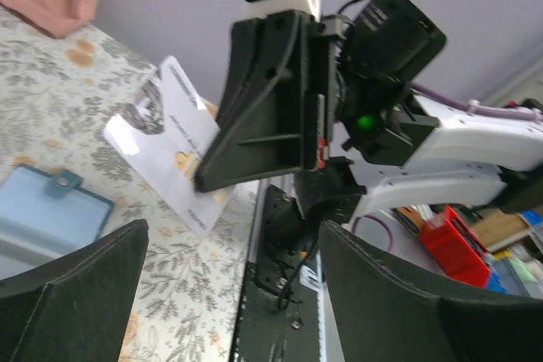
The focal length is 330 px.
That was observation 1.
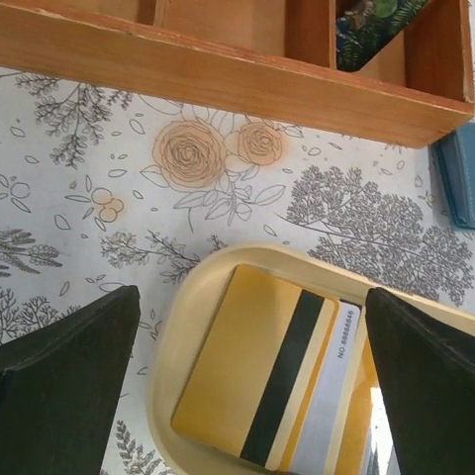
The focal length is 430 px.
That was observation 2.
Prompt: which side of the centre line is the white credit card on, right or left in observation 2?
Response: Right

